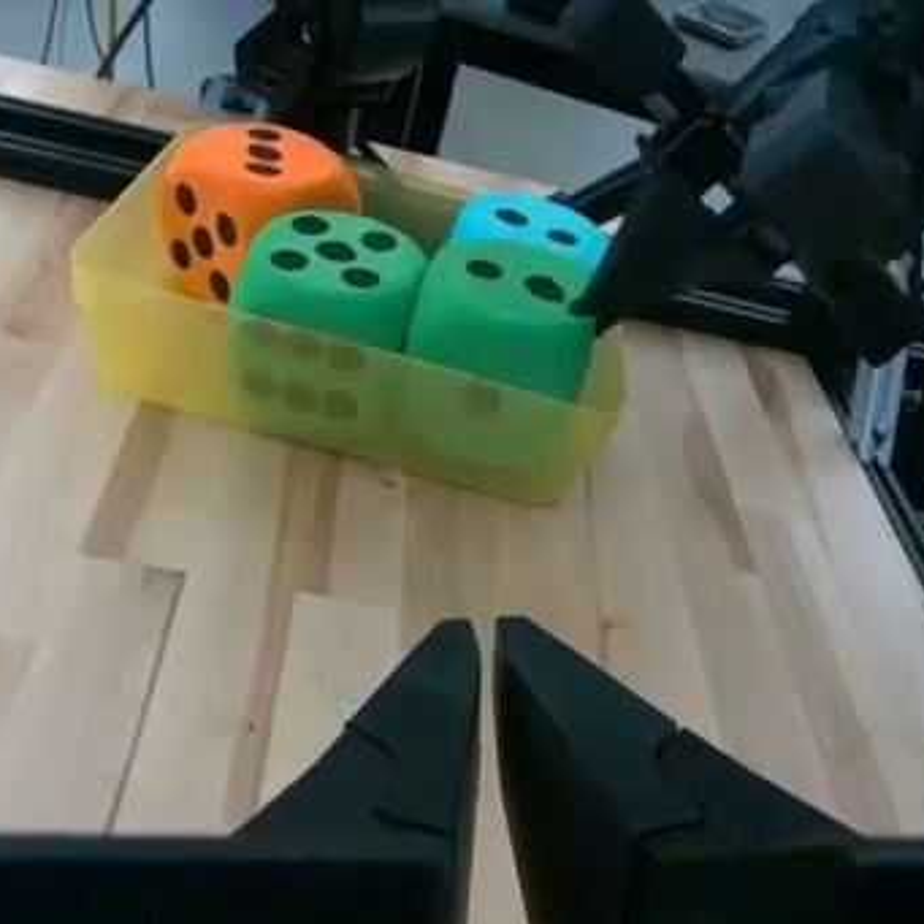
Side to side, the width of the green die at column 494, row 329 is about 8.0 cm.
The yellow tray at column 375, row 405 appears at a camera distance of 39.8 cm.
